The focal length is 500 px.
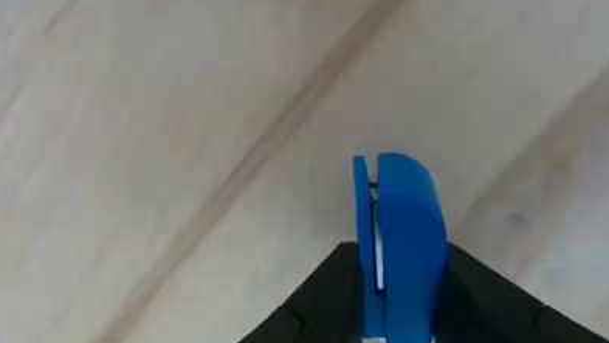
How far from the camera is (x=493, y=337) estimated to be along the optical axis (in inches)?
2.59

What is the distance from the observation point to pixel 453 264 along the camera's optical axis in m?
0.09

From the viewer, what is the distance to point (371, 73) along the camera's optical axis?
4.31 inches

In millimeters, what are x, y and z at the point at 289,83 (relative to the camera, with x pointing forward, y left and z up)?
(112, 3, 20)

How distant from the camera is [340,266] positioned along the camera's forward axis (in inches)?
3.59

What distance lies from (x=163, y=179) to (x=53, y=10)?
43 millimetres

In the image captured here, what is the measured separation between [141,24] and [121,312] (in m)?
0.08

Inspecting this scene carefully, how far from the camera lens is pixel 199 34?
110mm

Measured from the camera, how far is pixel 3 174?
12.6 cm

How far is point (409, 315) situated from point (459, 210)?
34mm

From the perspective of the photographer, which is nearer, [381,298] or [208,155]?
[381,298]

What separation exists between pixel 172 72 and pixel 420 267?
68mm

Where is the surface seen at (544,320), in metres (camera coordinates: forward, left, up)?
(0.066, -0.033, -0.021)

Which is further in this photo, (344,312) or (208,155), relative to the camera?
(208,155)

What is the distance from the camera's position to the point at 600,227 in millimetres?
117

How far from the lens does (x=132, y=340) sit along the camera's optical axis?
0.462ft

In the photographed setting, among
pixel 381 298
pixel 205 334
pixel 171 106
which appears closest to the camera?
pixel 381 298

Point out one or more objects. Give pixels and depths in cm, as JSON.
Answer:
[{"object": "small blue stapler", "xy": [403, 236], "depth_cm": 9.4}]
